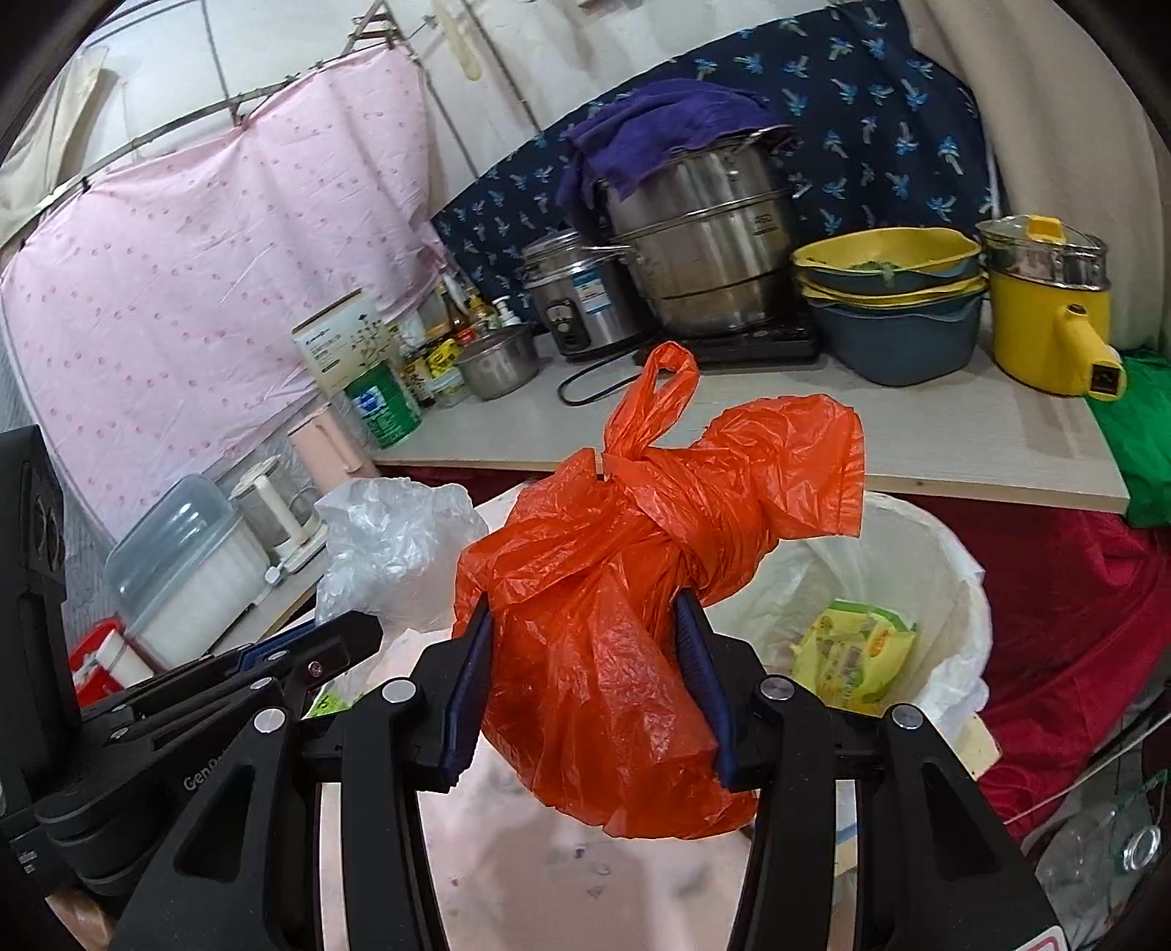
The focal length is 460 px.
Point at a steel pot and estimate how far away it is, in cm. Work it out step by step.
Pixel: (498, 364)
Edges: (464, 380), (534, 345)
Apparent size = √((534 − 464)² + (380 − 345)²) = 78 px
Real size ≈ 16.5 cm
Distance from the camera = focal length × real size / apparent size = 460 × 16.5 / 78 = 97.3 cm
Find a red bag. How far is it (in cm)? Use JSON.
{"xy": [595, 718], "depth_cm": 8.6}
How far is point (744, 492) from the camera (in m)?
0.118
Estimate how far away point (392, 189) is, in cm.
100.9
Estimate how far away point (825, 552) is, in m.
0.371
